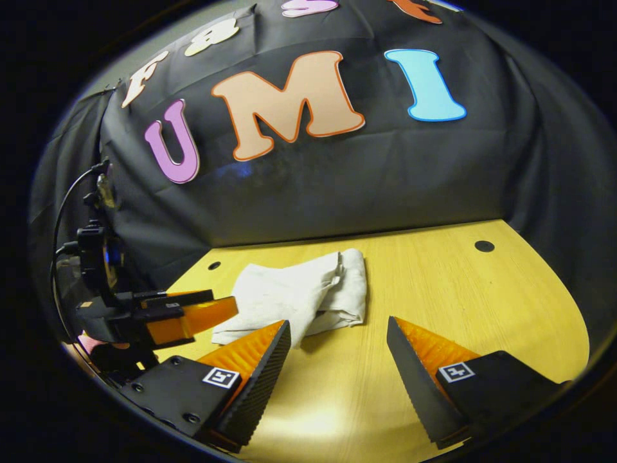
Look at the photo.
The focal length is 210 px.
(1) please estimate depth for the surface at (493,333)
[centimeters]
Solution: Estimated at 18.5cm.
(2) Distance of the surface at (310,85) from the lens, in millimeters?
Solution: Looks like 401mm.
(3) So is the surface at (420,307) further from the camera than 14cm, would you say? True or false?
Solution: True
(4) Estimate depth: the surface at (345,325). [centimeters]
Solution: It's 32.6cm away.
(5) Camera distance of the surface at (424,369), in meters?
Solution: 0.068m.
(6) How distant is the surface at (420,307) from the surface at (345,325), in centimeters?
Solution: My estimate is 14.2cm.
